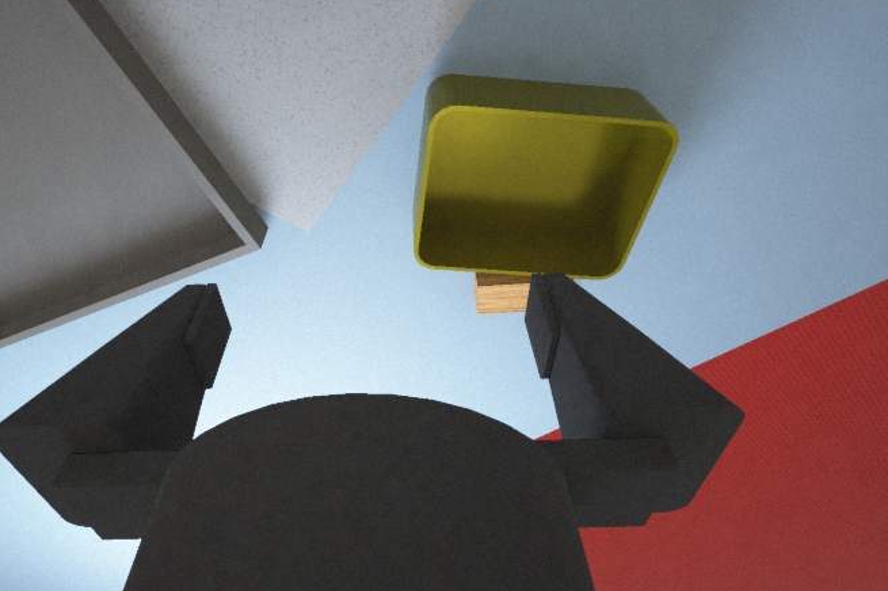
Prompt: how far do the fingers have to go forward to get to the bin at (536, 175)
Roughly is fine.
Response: Approx. 24 centimetres.

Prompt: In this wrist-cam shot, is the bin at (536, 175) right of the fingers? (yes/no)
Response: Yes.

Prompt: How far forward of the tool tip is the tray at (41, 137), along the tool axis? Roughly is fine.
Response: Approx. 24 centimetres.

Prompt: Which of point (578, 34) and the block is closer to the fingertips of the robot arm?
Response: Point (578, 34).

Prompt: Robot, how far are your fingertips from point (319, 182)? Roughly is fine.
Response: Approx. 27 centimetres.

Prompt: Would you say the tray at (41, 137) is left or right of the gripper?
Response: Left.

